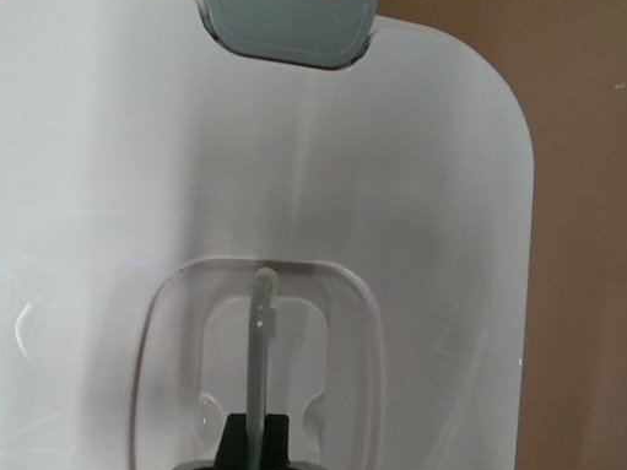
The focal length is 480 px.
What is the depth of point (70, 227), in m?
0.18
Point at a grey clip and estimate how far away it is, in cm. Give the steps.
Pixel: (264, 16)
Edge pixels: (206, 3), (366, 37)
Size in the image = sqrt((366 - 206)**2 + (37 - 3)**2) = 164 px
Real size ~ 6.0 cm
Depth = focal length * real size / size in the image = 480 * 6.0 / 164 = 17.6 cm
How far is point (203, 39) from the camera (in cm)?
17.3
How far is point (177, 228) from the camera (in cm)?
18.8
